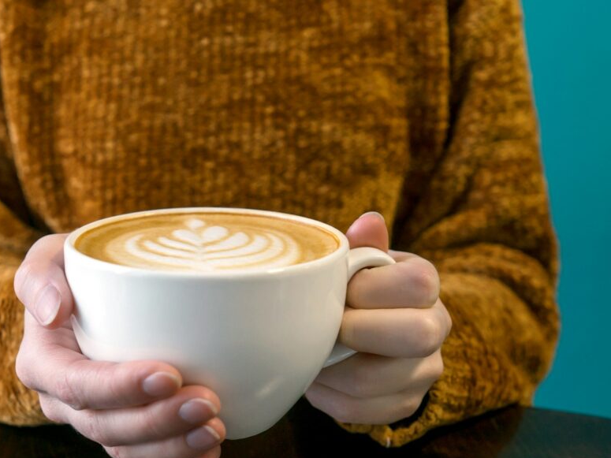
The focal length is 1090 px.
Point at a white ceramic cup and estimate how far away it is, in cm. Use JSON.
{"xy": [221, 322], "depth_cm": 41.7}
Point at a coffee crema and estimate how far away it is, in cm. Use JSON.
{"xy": [207, 240], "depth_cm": 47.7}
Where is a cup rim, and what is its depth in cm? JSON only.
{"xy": [205, 274], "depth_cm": 41.0}
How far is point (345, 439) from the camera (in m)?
0.56
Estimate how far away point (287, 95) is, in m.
0.70
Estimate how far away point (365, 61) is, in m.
0.70
